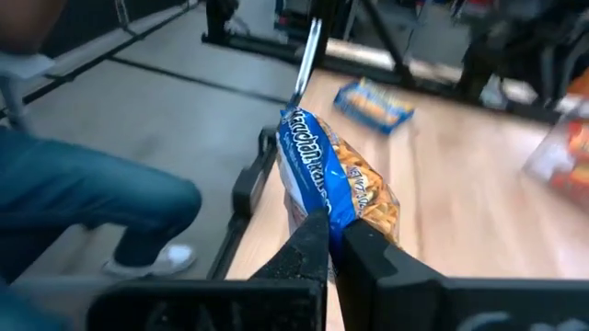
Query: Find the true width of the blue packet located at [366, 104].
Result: roughly 5.3in
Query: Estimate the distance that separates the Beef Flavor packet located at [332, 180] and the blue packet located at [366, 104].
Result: roughly 19.5in
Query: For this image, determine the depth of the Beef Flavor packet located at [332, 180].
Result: roughly 4.2in
